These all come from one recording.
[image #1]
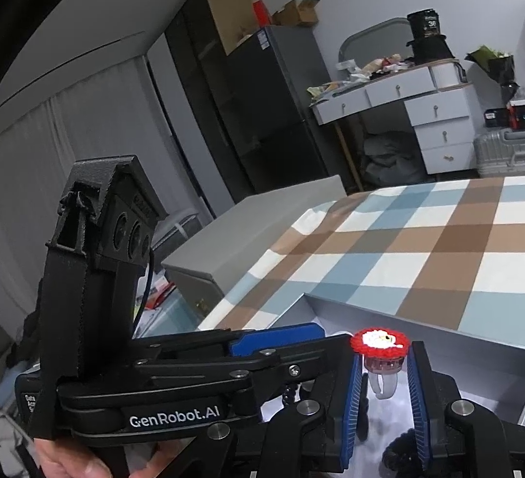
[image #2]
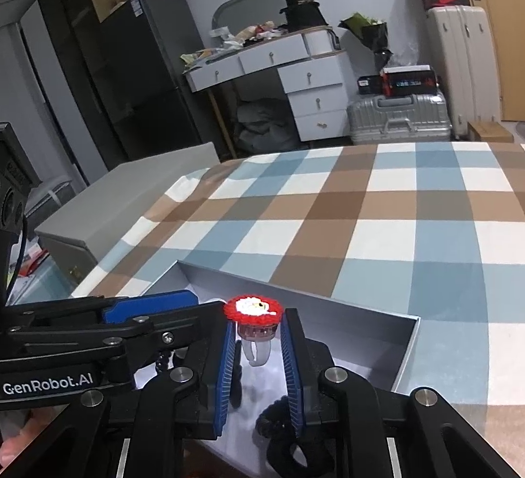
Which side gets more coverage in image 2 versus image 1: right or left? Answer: Right.
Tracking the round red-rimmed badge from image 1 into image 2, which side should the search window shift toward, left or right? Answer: Left.
